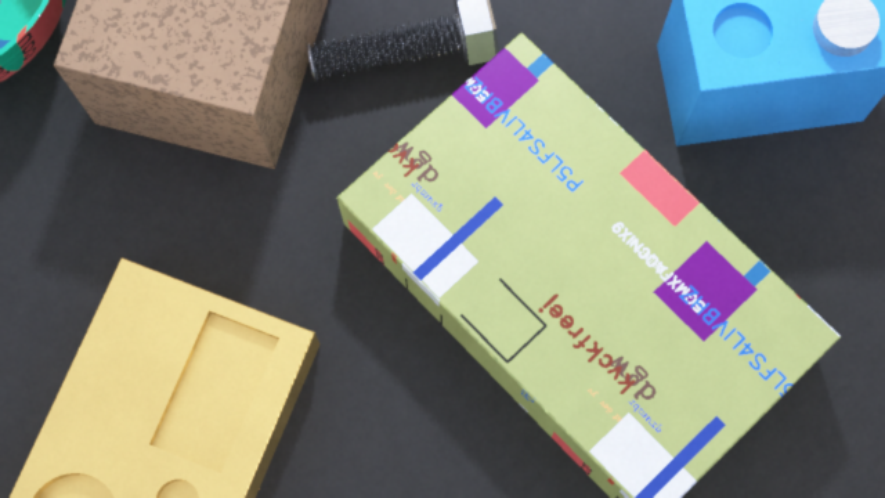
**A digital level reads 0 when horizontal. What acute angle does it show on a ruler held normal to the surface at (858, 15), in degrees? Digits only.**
90

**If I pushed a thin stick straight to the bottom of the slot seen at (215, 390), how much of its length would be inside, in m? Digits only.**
0.005

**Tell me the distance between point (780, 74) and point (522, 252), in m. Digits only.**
0.138

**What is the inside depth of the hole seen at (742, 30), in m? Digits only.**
0.005

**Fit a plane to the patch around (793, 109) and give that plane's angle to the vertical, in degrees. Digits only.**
0

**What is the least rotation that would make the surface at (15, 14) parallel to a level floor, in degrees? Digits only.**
0

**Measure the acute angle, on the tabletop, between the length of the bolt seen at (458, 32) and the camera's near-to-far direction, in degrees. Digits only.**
80

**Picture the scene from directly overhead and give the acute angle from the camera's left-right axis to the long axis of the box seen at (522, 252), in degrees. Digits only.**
46

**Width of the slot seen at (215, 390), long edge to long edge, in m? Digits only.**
0.035

